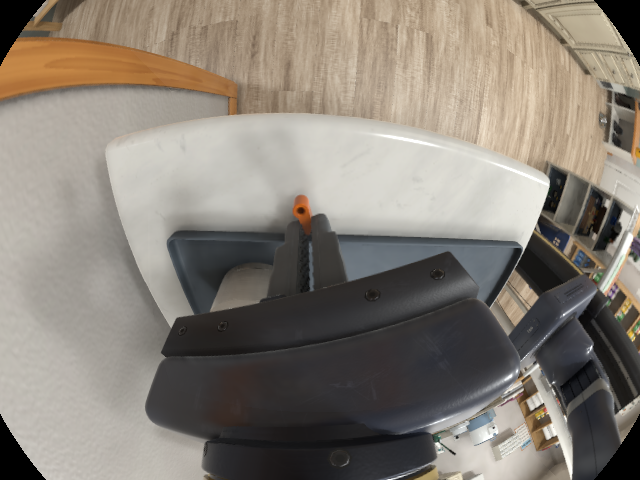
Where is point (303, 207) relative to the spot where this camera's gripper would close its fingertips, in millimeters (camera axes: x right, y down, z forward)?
(-4, -14, -14)

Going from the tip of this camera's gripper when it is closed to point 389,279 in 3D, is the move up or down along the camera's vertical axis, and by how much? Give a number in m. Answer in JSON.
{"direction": "down", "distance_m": 0.019}

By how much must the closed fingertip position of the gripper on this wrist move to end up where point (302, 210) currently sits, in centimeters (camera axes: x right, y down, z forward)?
(-0.5, -1.3, -0.6)

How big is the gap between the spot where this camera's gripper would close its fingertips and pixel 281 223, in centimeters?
3.5

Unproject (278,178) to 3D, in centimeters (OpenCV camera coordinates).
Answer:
(-3.1, -4.6, 15.9)

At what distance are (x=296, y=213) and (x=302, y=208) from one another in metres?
0.011

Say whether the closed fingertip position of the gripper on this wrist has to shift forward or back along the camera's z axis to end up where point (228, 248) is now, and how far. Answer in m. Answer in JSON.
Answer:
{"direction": "forward", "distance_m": 0.029}

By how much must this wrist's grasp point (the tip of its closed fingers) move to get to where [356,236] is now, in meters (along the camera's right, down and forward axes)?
(0.038, 0.005, 0.025)

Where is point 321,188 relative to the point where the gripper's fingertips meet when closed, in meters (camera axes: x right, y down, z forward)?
(0.008, -0.032, 0.009)

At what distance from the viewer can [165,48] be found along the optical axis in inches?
22.69

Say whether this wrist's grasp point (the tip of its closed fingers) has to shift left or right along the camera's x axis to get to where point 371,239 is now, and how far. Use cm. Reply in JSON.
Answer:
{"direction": "right", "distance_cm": 5.0}

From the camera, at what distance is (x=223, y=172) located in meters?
0.153

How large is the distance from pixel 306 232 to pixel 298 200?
0.023m

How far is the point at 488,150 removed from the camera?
0.508 feet

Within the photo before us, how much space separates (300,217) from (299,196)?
0.017 metres

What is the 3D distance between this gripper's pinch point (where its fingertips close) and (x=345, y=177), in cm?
4.8

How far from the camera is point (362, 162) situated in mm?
155

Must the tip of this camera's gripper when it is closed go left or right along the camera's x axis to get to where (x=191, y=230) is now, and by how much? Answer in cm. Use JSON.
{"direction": "left", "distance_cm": 10.9}

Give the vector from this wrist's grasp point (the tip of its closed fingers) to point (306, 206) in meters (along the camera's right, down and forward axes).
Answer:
(-0.002, -0.014, -0.014)

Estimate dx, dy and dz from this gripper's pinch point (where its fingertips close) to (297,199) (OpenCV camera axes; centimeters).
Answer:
(-0.8, -2.0, -0.7)
